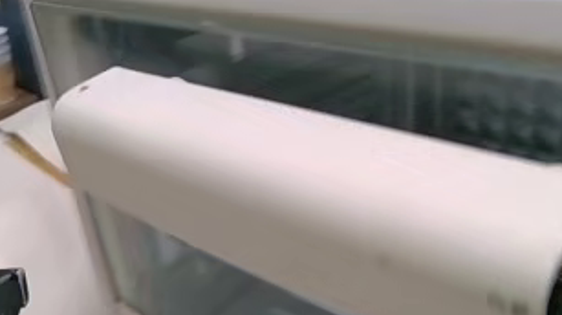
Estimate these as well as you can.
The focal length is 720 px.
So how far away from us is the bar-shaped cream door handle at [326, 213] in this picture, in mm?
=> The bar-shaped cream door handle at [326, 213] sits about 116 mm away.
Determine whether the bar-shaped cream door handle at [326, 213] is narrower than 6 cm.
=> yes
